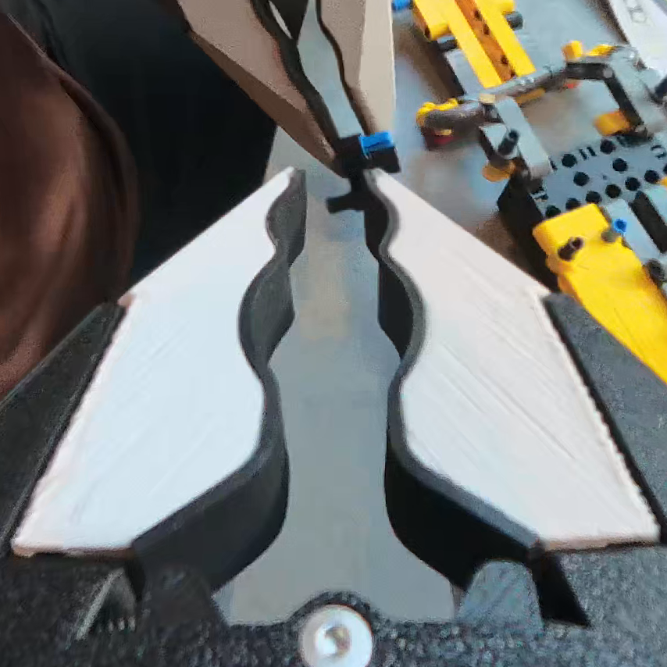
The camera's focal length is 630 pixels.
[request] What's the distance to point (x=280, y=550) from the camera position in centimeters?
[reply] 20.2 cm.
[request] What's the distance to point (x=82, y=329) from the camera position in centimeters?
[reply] 9.2 cm.
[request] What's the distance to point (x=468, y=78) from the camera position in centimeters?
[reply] 23.6 cm.
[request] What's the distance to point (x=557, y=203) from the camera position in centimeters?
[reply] 20.7 cm.
